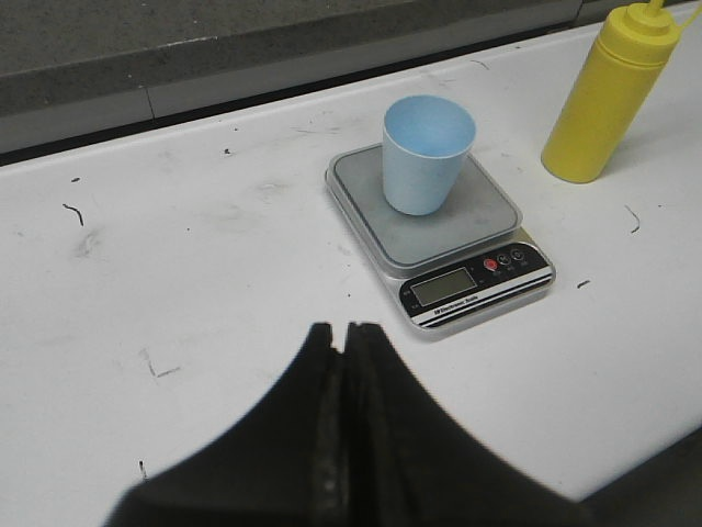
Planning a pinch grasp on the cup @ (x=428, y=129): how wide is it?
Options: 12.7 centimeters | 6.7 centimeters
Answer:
6.7 centimeters
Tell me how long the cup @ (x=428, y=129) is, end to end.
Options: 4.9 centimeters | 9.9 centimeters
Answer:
9.9 centimeters
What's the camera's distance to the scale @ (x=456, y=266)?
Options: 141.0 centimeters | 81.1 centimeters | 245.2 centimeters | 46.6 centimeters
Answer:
46.6 centimeters
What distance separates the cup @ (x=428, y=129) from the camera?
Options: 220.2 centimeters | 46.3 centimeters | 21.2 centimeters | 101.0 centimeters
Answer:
46.3 centimeters
